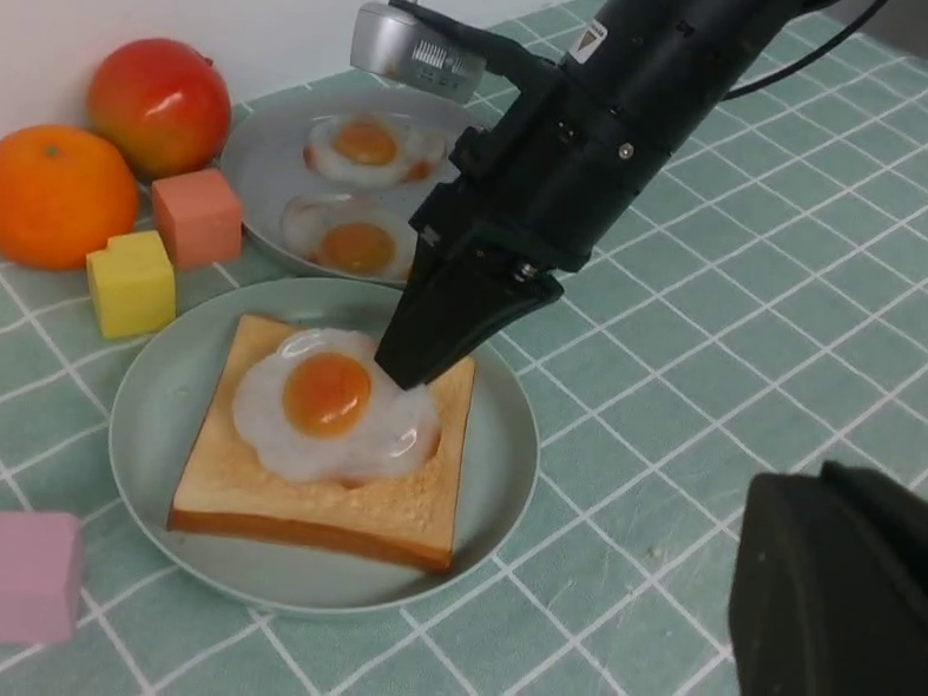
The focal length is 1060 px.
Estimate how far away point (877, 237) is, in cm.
66.9
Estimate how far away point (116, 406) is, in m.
0.450
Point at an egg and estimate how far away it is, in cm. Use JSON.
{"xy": [331, 426], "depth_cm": 43.7}
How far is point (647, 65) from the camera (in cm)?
36.5
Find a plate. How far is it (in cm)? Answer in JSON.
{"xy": [289, 579], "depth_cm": 41.4}
